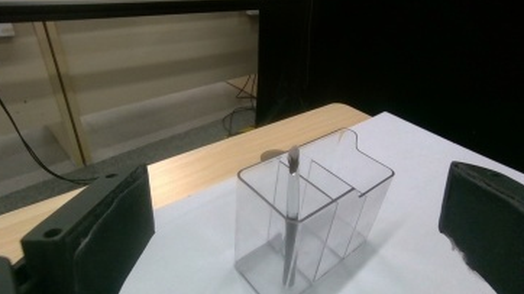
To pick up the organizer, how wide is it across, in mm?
Edge to edge, the organizer spans 149 millimeters.
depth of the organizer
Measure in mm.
The camera sees the organizer at a depth of 205 millimeters.
